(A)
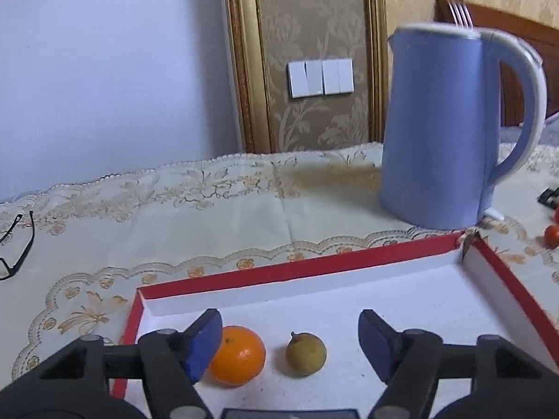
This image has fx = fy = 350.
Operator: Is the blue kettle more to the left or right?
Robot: Right.
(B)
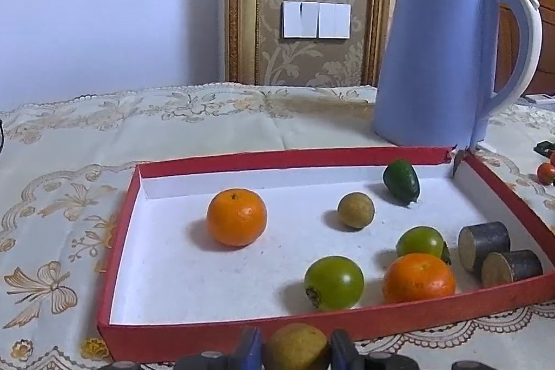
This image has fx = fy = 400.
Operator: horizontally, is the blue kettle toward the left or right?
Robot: Right.
